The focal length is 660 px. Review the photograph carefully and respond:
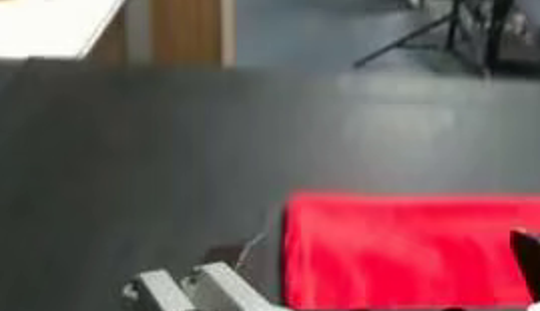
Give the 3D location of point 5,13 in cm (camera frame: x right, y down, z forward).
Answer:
(-28.5, -15.6, 75.0)

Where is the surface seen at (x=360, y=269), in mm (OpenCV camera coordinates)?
(55, 68, 402)

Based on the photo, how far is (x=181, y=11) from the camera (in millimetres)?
1153

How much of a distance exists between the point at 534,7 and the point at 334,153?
10.268 ft

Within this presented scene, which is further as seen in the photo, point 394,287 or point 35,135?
point 35,135

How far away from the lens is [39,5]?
0.769 m

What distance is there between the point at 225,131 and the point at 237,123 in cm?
1.5

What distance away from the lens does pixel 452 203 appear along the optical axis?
44.9cm

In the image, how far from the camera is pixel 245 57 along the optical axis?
2.641 metres

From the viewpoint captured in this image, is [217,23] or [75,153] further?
[217,23]

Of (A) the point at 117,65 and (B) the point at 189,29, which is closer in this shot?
(A) the point at 117,65

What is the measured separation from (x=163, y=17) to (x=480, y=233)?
0.887 m

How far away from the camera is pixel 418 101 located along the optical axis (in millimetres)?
599

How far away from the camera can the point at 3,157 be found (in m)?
0.505

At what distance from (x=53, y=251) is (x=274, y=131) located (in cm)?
19.8

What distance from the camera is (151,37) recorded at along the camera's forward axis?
1232 millimetres

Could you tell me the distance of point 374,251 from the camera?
0.414m

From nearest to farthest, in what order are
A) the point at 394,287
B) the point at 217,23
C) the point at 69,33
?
the point at 394,287, the point at 69,33, the point at 217,23

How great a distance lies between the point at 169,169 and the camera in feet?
1.631

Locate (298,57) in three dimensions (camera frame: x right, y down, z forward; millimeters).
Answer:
(117, -397, 2648)

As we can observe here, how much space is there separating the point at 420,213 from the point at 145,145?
217mm

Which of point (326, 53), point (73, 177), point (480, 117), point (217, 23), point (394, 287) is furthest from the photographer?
point (326, 53)

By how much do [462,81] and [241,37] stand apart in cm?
222.3
